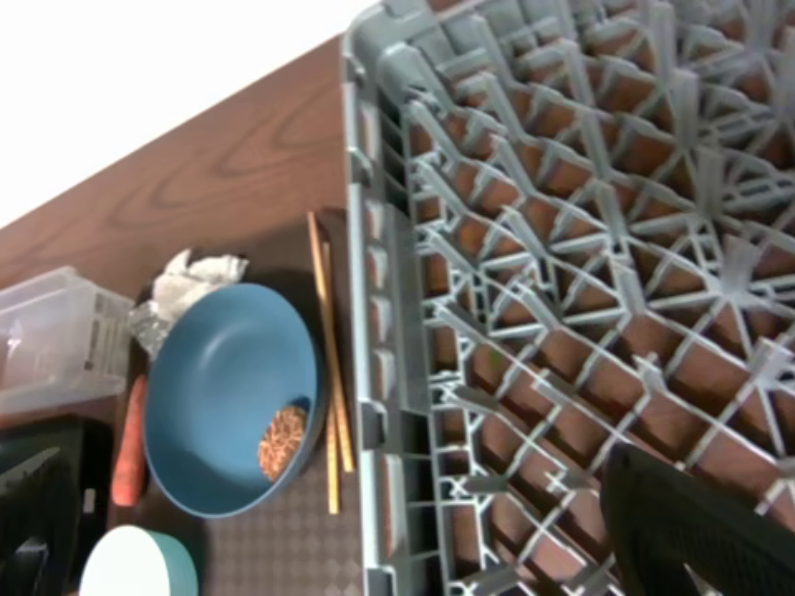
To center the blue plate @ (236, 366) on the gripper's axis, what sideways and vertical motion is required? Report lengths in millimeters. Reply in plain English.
The in-plane displacement from the gripper axis to the blue plate @ (236, 366) amounts to 111 mm to the left and 213 mm down.
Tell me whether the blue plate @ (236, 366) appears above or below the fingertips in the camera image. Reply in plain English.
The blue plate @ (236, 366) appears above the fingertips in the camera image.
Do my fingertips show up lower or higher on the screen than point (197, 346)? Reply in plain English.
In the photo, the fingertips appear lower than point (197, 346).
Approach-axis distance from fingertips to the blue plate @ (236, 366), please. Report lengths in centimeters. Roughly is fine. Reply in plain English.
In the gripper's forward direction, the gap from the tips to the blue plate @ (236, 366) measures 38 cm.
